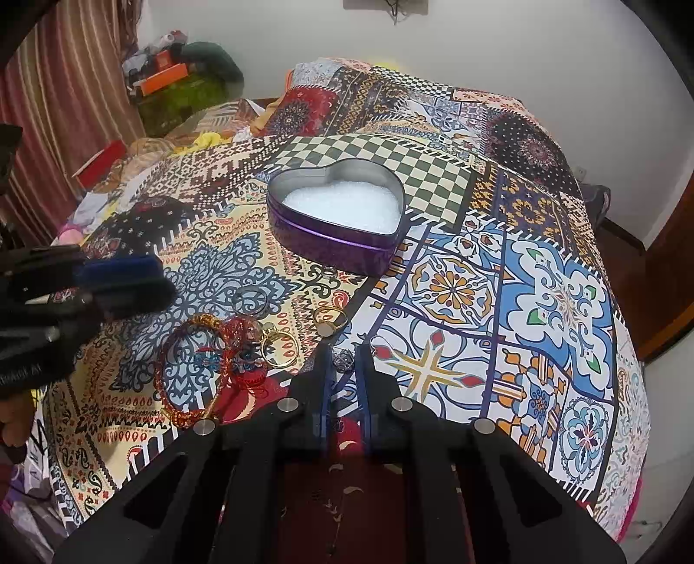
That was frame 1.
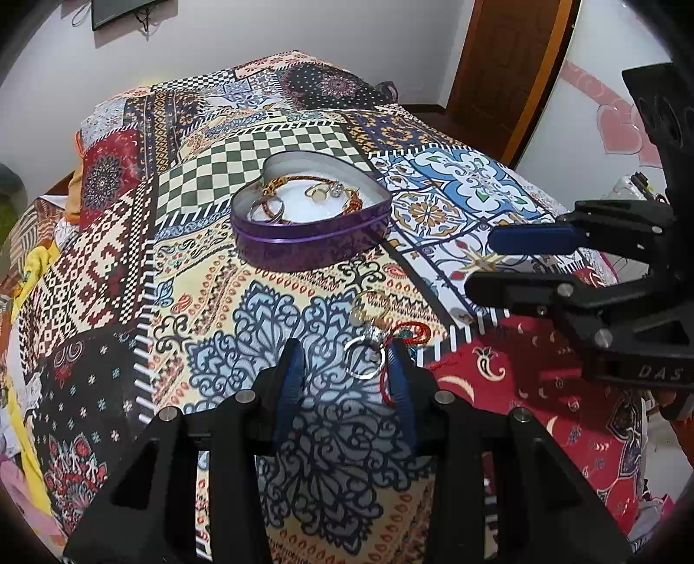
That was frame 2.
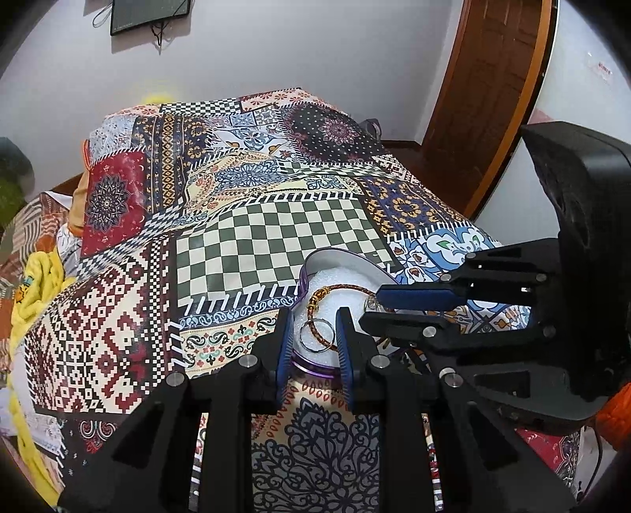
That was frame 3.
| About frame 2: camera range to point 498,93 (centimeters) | 126.8 |
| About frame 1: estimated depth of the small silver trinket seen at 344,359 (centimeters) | 12.8 |
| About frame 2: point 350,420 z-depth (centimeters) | 10.6 |
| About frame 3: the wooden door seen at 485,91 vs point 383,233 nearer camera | point 383,233 |
